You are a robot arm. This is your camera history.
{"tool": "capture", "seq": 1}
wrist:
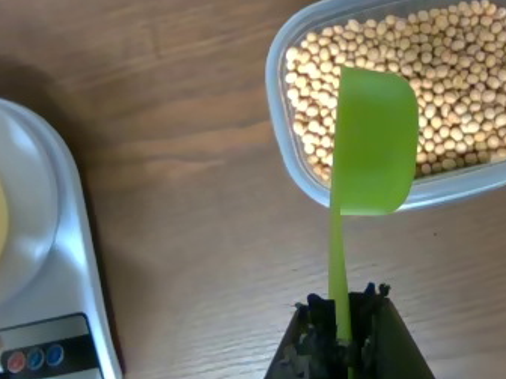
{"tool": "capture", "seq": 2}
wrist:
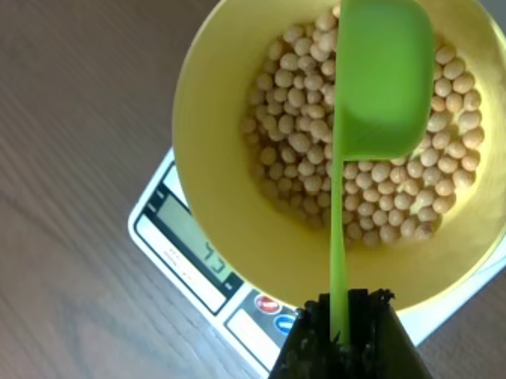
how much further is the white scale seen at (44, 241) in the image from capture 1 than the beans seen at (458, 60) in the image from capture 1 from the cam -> 0.077 m
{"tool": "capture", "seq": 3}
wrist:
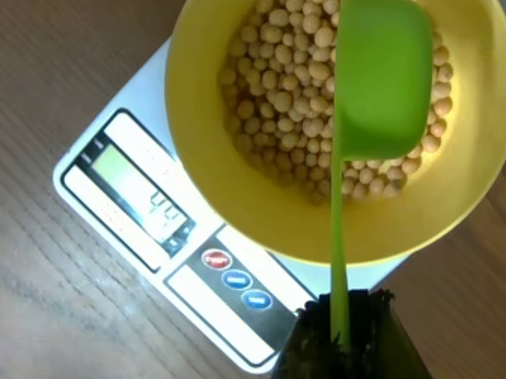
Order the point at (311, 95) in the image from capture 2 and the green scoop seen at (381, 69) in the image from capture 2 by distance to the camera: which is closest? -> The green scoop seen at (381, 69) in the image from capture 2
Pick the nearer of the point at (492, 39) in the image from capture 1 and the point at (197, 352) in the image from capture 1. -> The point at (492, 39) in the image from capture 1
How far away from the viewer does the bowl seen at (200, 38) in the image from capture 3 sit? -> 0.178 m
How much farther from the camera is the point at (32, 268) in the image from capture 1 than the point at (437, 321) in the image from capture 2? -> 0.132 m
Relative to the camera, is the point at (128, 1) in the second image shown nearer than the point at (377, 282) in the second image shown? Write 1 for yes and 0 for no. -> 0
